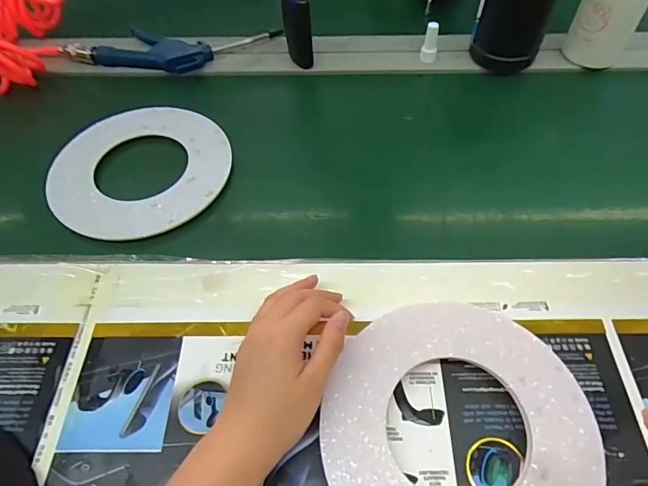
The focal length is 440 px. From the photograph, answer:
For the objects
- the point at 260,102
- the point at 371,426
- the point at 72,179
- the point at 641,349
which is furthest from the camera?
the point at 260,102

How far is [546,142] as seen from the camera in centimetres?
69.6

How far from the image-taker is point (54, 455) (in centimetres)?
33.8

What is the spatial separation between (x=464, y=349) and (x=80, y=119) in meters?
0.51

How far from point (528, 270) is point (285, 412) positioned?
0.840ft

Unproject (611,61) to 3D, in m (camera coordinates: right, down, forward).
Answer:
(0.384, -0.242, 0.582)

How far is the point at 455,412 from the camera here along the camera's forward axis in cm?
34.1

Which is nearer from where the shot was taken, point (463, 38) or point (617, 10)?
point (617, 10)

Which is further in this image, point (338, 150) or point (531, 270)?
point (338, 150)

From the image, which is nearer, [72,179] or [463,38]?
[72,179]

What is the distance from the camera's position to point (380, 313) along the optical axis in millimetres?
373

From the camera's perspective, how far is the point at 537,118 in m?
0.65

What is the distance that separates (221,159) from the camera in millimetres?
500

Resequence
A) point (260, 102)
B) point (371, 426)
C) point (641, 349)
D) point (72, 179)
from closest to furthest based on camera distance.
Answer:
point (371, 426) → point (641, 349) → point (72, 179) → point (260, 102)

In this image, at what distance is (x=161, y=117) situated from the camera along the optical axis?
1.774 ft

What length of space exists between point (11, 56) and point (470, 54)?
1.973 feet

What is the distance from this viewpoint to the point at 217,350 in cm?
37.5

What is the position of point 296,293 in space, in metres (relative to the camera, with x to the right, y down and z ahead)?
(-0.021, 0.041, 0.354)

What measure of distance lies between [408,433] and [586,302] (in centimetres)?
19.8

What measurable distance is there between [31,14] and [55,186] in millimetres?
321

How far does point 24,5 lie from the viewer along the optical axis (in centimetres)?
60.2

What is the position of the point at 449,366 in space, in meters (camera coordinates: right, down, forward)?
(0.103, 0.102, 0.361)

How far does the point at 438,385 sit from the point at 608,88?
1.801 feet
